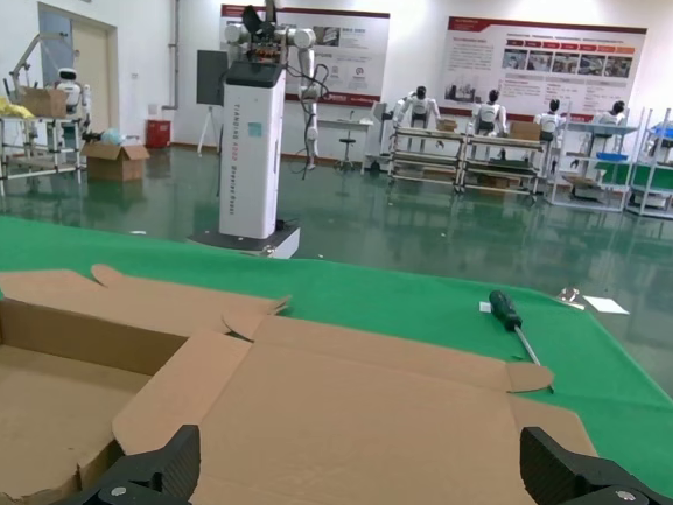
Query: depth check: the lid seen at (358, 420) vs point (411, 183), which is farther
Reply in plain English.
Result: Looks like point (411, 183).
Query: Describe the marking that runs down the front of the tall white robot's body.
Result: Vertical printed lettering
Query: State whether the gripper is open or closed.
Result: The gripper is open.
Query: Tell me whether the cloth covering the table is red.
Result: No, it isn't.
